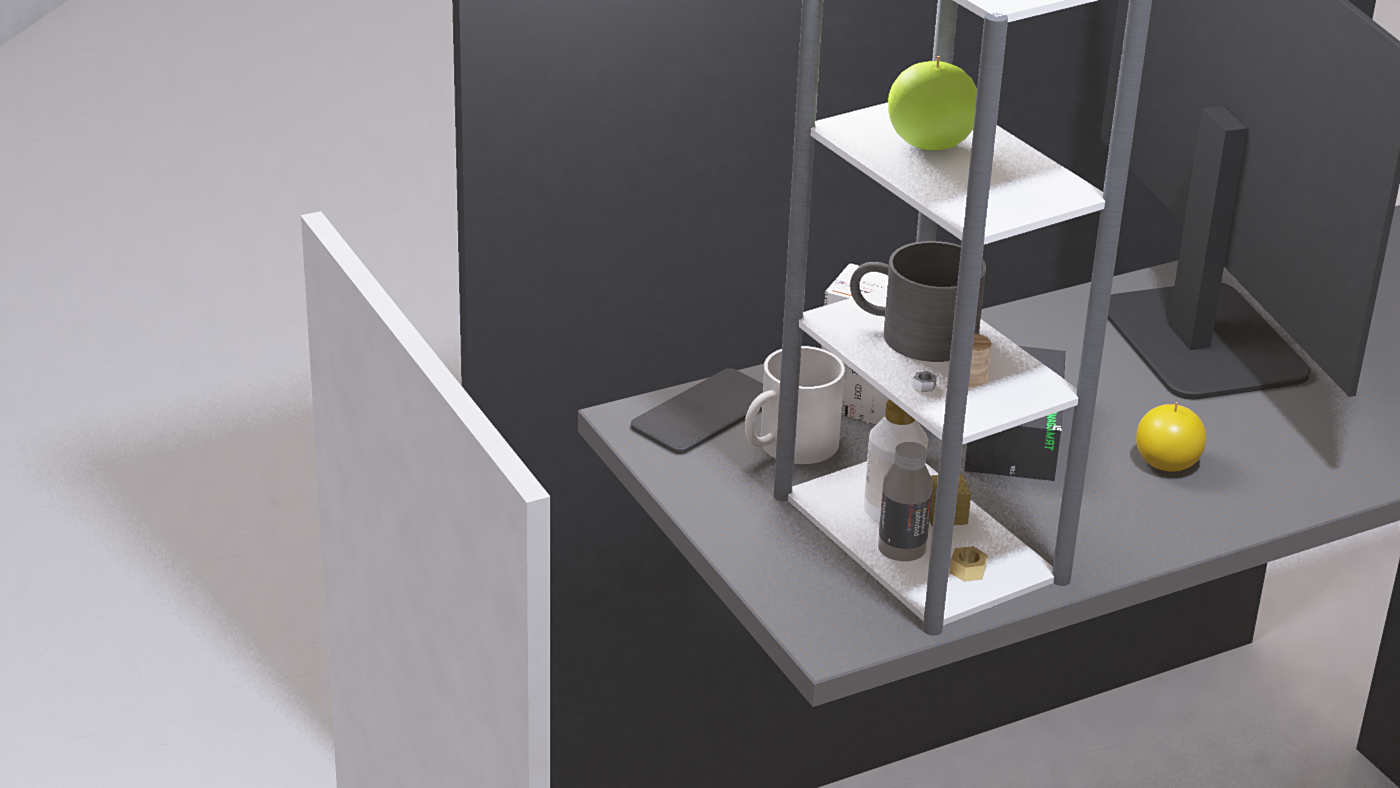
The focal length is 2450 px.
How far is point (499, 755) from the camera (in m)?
2.155
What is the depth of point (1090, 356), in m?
2.219
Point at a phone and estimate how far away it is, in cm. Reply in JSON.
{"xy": [699, 411], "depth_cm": 258.3}
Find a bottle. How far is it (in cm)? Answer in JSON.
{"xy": [906, 504], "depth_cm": 233.4}
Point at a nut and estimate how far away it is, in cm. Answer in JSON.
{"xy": [968, 563], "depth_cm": 234.2}
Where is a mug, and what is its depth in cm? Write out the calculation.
Pixel: (918, 298)
Edge pixels: (896, 351), (907, 244)
Apparent span = √((907 − 896)² + (351 − 244)²) = 108 px
Real span ≈ 10.5 cm
Distance from the camera = focal length × real span ÷ apparent span = 2450 × 10.5 ÷ 108 = 238.2 cm
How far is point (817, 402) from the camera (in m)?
2.482
